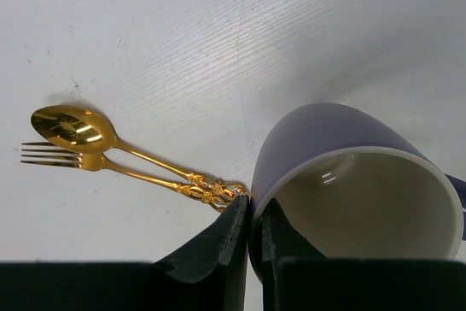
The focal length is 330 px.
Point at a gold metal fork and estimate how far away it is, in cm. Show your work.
Position in the image: (60, 157)
Edges: (24, 148), (221, 197)
Span in pixels = √((221 − 24)² + (197 − 148)²) = 203 px
Real span ≈ 19.8 cm
Depth = focal length × real span / span in pixels = 330 × 19.8 / 203 = 32.2 cm
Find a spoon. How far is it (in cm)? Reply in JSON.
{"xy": [77, 129], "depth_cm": 28.9}
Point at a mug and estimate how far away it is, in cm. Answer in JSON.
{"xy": [355, 189], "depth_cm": 19.4}
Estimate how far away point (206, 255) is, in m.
0.082
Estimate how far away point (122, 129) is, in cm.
31.0
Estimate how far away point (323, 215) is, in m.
0.189
